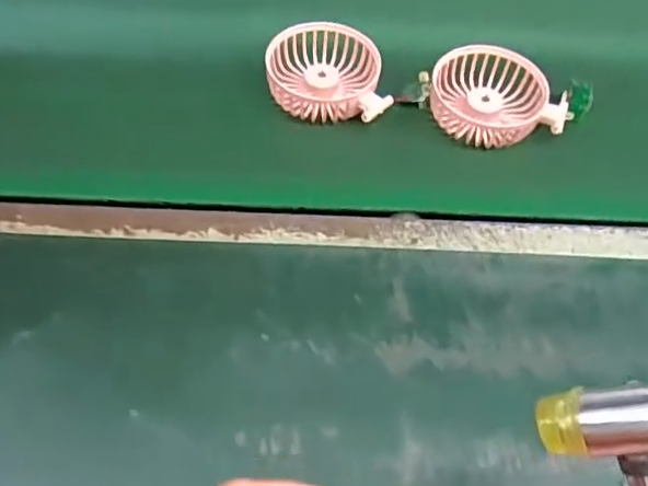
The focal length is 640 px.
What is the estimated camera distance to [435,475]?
353 millimetres

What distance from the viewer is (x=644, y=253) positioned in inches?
17.43

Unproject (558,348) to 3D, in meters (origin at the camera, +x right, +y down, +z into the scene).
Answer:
(0.145, 0.065, 0.396)

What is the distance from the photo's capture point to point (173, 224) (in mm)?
433

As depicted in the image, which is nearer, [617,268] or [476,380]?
[476,380]

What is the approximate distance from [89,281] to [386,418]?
0.671ft

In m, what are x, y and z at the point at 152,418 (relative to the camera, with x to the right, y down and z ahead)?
(-0.097, 0.100, 0.363)

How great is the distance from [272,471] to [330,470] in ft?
0.104

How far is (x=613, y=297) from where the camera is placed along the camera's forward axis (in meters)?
0.414

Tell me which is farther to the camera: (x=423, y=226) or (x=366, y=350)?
(x=423, y=226)

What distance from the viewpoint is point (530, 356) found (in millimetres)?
393

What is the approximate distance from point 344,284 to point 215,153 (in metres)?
0.306

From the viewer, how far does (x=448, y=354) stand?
39.0cm

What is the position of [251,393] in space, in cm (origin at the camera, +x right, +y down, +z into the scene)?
(-4.2, 8.7, 37.1)

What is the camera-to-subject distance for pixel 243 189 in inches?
26.37

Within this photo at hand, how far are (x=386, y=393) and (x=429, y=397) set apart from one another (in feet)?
0.082

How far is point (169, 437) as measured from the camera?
0.358 m

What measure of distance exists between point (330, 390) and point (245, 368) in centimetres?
5.2

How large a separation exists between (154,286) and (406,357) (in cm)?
16.4

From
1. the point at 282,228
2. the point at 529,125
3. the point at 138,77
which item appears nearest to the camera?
the point at 282,228

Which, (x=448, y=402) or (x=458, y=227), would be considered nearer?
(x=448, y=402)

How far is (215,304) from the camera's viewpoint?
1.321 feet

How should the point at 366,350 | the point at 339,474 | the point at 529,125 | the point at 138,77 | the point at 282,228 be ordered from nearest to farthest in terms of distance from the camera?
the point at 339,474, the point at 366,350, the point at 282,228, the point at 529,125, the point at 138,77
